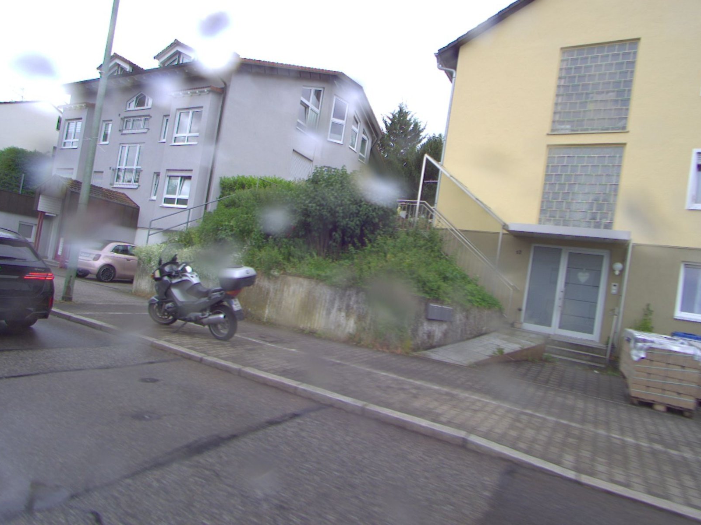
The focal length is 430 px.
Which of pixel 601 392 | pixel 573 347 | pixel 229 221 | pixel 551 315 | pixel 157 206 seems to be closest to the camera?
pixel 601 392

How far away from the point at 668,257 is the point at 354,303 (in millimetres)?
8032

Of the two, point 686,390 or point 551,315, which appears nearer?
point 686,390

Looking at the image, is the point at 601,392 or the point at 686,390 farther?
the point at 601,392

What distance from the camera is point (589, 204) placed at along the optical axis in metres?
13.7

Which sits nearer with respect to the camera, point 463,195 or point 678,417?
point 678,417

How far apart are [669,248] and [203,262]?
39.3 ft

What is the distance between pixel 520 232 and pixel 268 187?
8443 millimetres

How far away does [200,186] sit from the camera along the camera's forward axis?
1920cm

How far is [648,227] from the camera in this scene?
11.1 meters

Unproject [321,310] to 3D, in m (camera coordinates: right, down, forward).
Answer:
(-0.67, 1.06, 9.88)

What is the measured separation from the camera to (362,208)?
11254mm

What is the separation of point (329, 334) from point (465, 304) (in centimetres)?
318

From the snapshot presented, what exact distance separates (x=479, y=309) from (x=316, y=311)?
3866 millimetres

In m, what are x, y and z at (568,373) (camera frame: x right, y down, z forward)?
(4.31, 2.12, 8.52)

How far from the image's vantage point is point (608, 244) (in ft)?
37.8

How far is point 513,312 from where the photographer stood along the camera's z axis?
40.9 ft

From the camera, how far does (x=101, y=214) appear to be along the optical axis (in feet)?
65.9

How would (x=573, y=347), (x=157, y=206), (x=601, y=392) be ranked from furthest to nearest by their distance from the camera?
(x=157, y=206) > (x=573, y=347) > (x=601, y=392)

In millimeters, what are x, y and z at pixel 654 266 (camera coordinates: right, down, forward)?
(7692, 97, 10977)

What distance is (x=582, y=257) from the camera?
11.9 meters

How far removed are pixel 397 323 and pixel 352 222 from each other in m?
3.39

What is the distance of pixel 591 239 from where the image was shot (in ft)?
36.9
